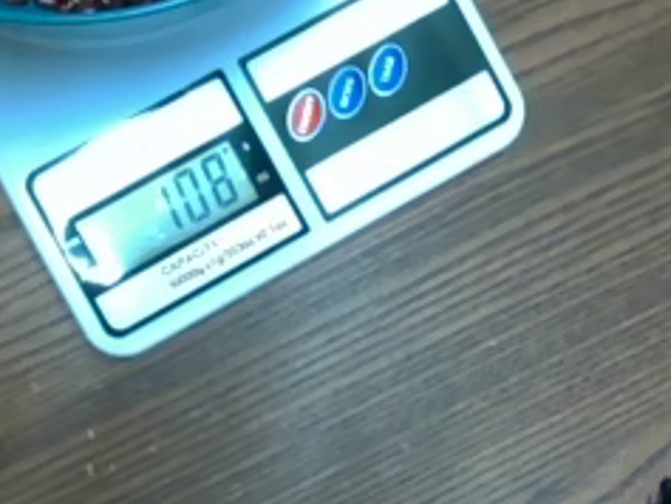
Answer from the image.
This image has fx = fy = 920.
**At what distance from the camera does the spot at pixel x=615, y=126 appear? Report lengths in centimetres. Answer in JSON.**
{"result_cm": 31.2}

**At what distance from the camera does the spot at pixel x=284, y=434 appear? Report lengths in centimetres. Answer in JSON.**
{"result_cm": 28.8}

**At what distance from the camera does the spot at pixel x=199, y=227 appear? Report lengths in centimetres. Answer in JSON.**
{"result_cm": 27.3}

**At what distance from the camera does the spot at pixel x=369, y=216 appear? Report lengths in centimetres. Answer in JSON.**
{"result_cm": 28.4}

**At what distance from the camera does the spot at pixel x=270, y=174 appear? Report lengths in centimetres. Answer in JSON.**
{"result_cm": 27.6}

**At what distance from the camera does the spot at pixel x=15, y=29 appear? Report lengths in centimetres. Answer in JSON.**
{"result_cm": 26.3}

